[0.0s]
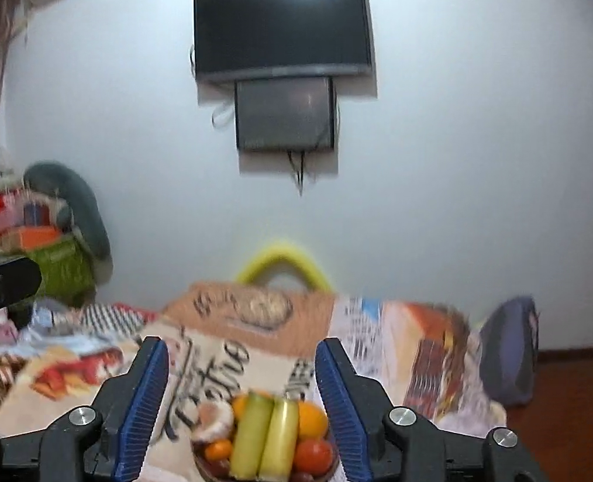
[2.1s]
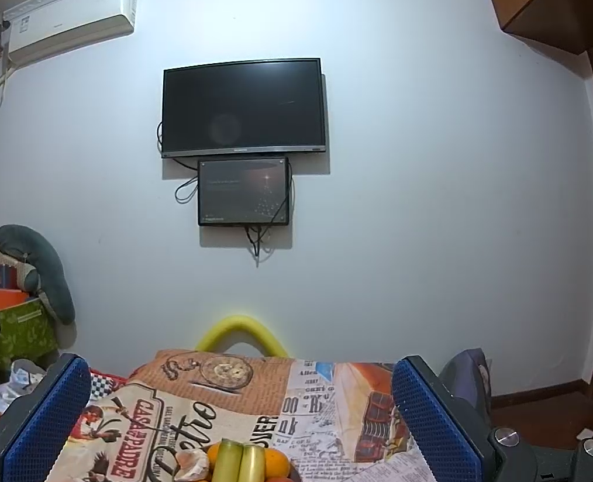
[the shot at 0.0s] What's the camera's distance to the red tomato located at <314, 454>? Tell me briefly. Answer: Somewhere near 0.37 m.
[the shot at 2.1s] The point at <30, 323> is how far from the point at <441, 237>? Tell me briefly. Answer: roughly 1.99 m
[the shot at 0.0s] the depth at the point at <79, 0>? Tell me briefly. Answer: 1.39 m from the camera.
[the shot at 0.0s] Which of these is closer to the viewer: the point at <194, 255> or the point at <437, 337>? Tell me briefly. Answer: Going with the point at <437, 337>.
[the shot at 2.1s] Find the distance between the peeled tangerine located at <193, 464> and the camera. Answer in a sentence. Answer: It's about 0.42 m away.
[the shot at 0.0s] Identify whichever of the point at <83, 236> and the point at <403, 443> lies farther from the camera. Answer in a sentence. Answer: The point at <83, 236> is more distant.
